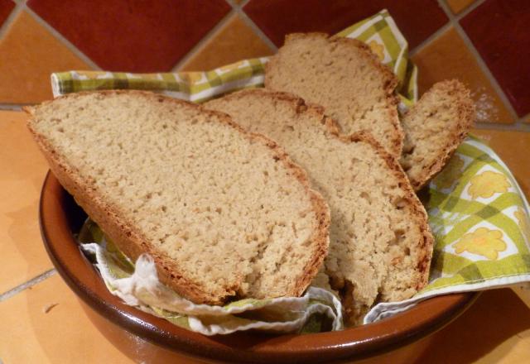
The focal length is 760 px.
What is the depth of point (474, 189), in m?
0.389
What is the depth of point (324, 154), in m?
0.400
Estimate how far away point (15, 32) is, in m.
0.464
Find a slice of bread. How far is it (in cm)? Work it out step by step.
Pixel: (187, 193)
Edges: (31, 108), (319, 267)
Apparent size = sqrt((319 - 31)^2 + (267 - 108)^2) = 329 px
Physical size ≈ 16.0 cm
Distance = focal length * physical size / apparent size = 760 * 16.0 / 329 = 37.0 cm
